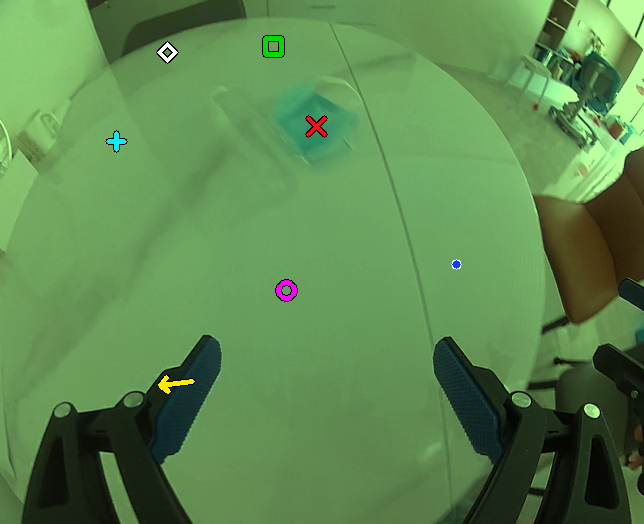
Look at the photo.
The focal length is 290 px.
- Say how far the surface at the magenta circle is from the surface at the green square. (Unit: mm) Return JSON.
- {"result_mm": 572}
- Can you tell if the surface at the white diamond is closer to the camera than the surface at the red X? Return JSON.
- {"result": false}
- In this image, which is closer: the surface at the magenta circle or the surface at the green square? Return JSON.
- {"result": "surface at the magenta circle"}
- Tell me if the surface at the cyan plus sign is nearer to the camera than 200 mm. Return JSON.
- {"result": false}
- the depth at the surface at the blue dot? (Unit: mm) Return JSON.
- {"result_mm": 276}
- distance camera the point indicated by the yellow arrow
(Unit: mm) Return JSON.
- {"result_mm": 74}
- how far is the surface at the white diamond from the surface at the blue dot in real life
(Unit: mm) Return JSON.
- {"result_mm": 861}
